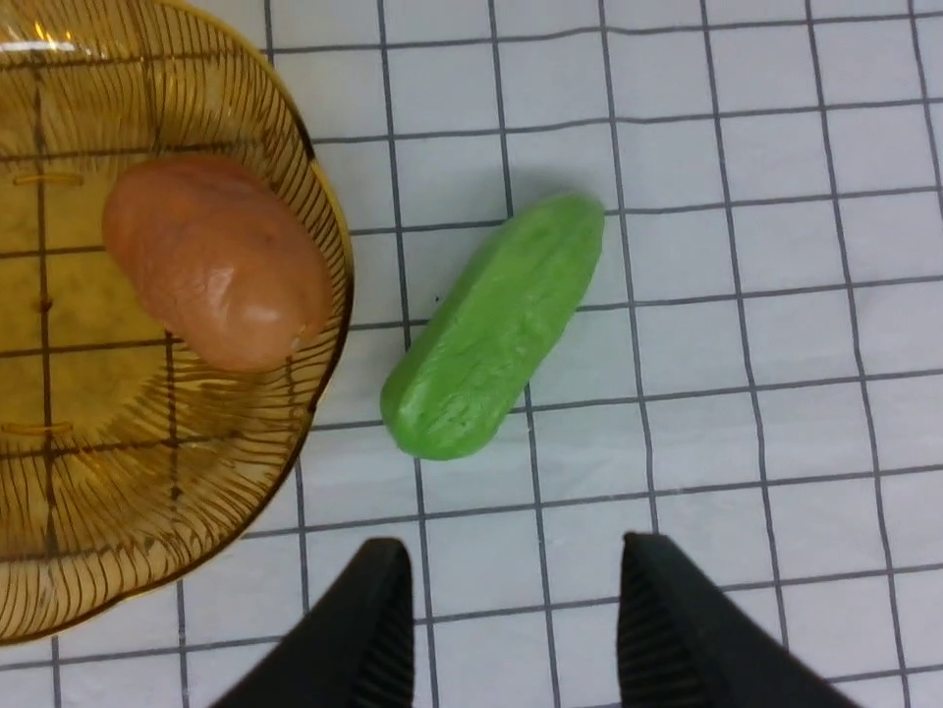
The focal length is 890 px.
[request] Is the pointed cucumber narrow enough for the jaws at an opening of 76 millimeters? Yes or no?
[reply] Yes.
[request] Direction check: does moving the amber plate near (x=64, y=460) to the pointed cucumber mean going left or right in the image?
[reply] Right.
